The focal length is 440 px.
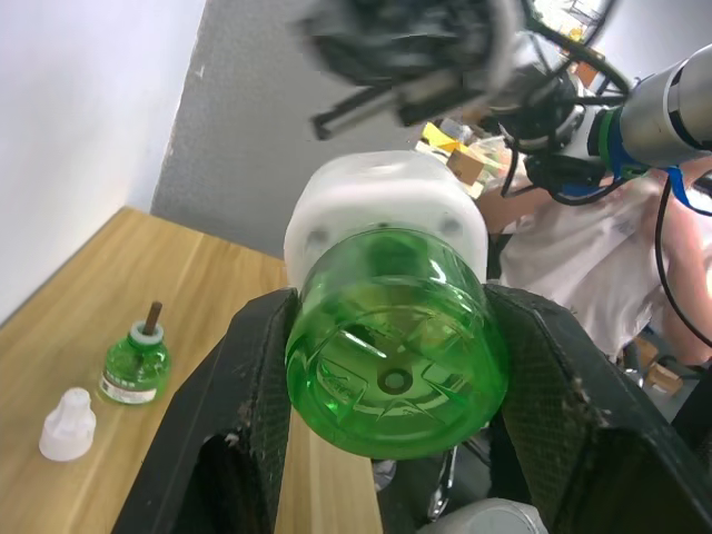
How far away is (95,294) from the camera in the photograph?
37.1cm

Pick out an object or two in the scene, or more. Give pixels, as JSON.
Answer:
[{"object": "white shirt", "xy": [585, 255]}]

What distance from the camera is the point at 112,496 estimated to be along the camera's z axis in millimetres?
244

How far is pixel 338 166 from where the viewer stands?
0.115 meters

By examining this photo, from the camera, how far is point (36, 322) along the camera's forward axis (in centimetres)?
32.1

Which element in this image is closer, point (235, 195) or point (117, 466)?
point (117, 466)

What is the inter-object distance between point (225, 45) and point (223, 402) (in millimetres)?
646

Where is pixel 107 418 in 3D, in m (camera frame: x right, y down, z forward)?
(-0.161, 0.097, 0.280)

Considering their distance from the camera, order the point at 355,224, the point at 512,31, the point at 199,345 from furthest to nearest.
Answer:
the point at 199,345, the point at 512,31, the point at 355,224

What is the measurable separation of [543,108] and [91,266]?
1.295ft

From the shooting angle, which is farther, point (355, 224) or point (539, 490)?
point (355, 224)

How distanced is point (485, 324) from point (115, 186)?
0.498 meters

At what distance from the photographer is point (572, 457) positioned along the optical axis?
0.202 feet

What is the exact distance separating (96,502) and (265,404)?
0.241 metres

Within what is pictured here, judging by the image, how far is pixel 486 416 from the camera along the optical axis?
83 millimetres

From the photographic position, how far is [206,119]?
637 millimetres

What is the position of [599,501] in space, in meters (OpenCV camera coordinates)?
(0.033, 0.032, 0.061)

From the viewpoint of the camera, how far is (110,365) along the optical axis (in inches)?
11.25
